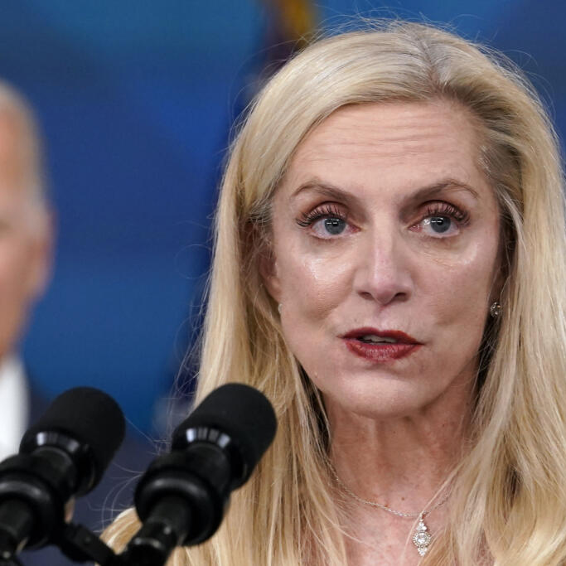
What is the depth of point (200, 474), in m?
3.572
